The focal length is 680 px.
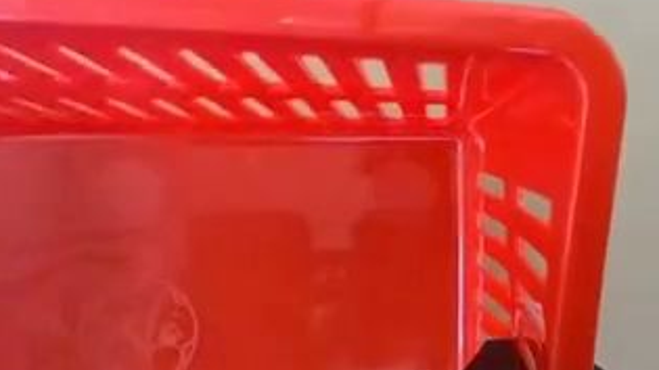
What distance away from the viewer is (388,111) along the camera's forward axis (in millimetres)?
150

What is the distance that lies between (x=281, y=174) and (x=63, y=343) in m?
0.065

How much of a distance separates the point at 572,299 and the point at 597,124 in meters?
0.020

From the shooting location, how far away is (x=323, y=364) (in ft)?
0.540

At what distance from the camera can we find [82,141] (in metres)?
0.171

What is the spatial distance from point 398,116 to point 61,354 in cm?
9.7

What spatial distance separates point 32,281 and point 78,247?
0.013 meters

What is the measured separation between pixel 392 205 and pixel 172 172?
51mm

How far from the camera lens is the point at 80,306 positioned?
17.1 cm

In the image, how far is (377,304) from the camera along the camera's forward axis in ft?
0.534

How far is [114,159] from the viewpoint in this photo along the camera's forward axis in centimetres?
17.0

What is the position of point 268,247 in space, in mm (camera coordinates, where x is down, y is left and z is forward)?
(15, 14, 166)

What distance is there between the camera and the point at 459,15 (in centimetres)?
7.2

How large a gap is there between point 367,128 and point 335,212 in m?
0.021

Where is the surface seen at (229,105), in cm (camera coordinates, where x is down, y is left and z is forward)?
(-1.6, 2.0, 15.1)

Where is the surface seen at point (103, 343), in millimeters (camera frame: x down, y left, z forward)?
(38, 52, 170)

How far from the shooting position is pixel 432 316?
161 millimetres

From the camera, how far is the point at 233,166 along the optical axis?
0.167 meters
